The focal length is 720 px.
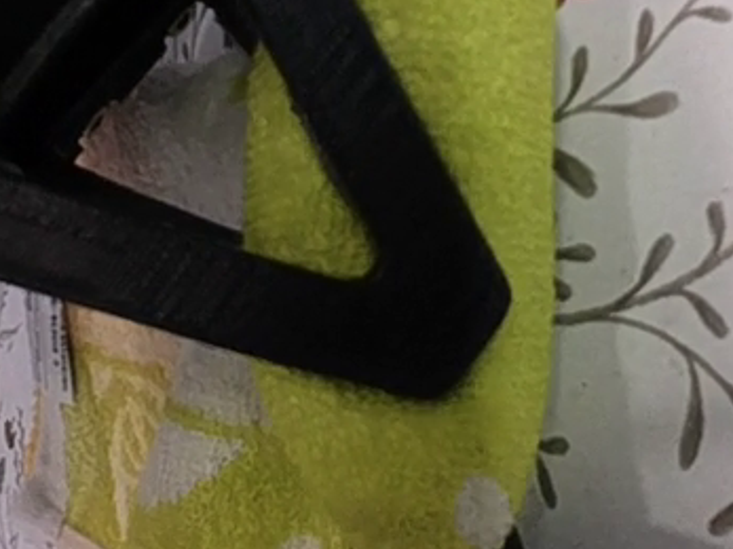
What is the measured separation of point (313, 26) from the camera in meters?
0.068

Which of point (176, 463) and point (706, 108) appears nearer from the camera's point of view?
point (706, 108)

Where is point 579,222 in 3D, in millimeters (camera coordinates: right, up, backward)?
(29, 7, -94)

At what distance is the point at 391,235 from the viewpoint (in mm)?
75

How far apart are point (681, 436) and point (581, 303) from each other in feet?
0.074

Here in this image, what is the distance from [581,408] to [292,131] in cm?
5.3

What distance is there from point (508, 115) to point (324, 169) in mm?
24

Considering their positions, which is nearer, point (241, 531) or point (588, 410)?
point (588, 410)

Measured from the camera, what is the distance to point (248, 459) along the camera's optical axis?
11.2cm

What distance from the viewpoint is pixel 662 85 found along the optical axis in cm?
8.5

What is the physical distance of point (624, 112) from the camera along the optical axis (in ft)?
0.291

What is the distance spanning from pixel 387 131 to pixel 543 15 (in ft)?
0.102

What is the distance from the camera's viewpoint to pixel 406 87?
3.11 inches

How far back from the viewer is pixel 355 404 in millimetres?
81

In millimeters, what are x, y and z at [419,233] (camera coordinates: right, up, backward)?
(6, 4, -76)

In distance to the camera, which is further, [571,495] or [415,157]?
[571,495]

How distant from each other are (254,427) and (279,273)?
0.047 meters

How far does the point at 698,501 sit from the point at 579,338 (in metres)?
0.027

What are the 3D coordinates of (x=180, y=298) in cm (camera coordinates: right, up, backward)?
(-1.8, -0.3, -6.9)

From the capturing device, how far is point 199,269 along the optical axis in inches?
2.69

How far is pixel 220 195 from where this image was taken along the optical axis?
12.4cm
